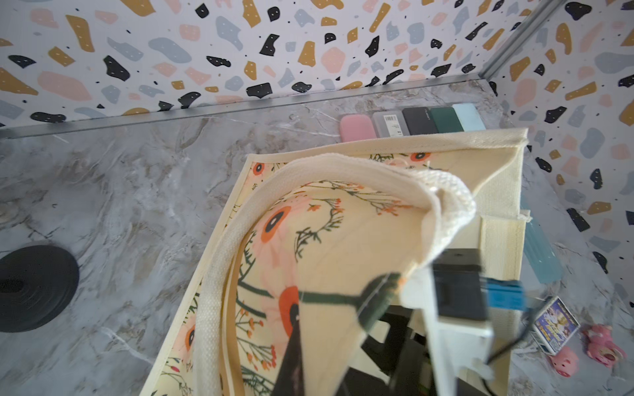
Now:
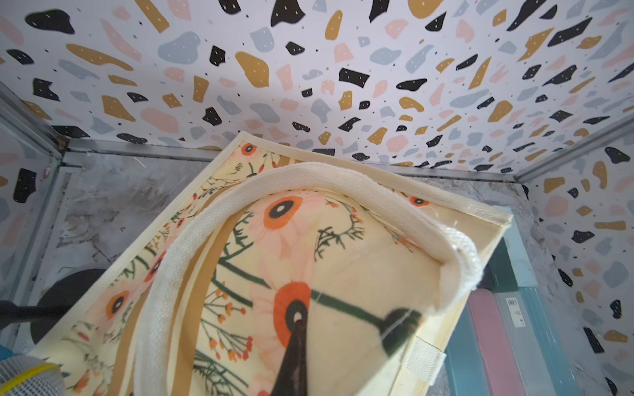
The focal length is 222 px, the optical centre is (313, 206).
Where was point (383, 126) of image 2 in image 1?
[308, 39]
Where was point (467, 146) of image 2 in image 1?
[413, 45]
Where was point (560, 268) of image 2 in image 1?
[537, 156]
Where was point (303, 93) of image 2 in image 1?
[198, 12]
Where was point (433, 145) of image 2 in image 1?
[374, 53]
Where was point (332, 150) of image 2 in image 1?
[267, 85]
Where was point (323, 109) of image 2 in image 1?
[231, 30]
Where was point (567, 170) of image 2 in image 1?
[530, 47]
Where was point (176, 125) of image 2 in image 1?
[84, 89]
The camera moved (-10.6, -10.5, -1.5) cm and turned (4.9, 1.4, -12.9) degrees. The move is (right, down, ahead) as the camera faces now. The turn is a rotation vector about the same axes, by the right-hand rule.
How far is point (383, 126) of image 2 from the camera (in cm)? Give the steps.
Match in image 1: (308, 39)
Lens distortion: small, but non-square pixels can throw off triangulation
Depth by eye ≈ 47.6 cm
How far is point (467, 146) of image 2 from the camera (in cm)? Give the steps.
Match in image 1: (413, 45)
Lens distortion: small, but non-square pixels can throw off triangulation
Depth by eye ≈ 56.9 cm
